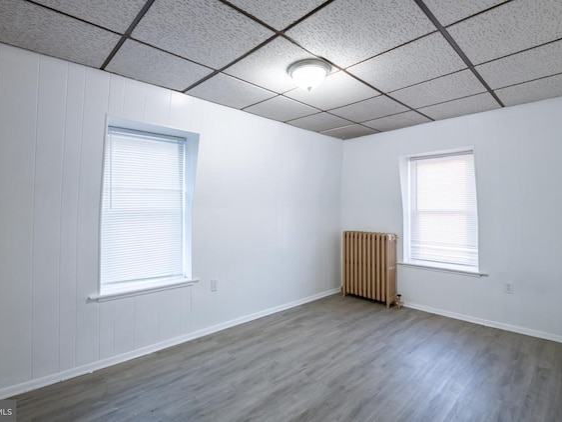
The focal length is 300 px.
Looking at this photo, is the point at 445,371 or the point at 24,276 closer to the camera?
the point at 24,276

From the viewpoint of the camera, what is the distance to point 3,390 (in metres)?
2.10

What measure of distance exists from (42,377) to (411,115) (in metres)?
4.64

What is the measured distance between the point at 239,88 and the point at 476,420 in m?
3.27

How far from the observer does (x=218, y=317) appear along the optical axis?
3453 millimetres

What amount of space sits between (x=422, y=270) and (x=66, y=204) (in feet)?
14.4

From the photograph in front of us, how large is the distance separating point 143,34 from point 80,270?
196 cm

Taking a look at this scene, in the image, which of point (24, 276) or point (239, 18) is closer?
point (239, 18)

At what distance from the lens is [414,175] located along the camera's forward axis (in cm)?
458

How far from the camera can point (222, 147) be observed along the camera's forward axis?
337 centimetres

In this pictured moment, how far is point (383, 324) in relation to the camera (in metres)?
3.75

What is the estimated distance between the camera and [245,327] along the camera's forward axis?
3.56 meters

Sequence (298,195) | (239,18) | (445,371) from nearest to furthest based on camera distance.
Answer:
1. (239,18)
2. (445,371)
3. (298,195)

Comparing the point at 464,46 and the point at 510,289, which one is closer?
the point at 464,46

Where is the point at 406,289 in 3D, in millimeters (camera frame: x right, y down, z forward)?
(1857, 1164, 4475)

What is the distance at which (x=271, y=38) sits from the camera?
6.72 feet

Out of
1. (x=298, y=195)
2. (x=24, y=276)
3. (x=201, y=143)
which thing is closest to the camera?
(x=24, y=276)

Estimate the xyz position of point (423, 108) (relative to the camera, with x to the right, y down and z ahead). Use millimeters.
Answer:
(1679, -1208, 3572)

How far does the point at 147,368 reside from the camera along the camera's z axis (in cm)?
259

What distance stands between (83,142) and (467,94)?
3737mm

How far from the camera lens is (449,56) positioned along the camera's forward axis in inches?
92.6

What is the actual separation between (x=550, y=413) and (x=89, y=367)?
11.7 feet

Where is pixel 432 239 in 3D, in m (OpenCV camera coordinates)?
(2.19, 0.41, 4.40)
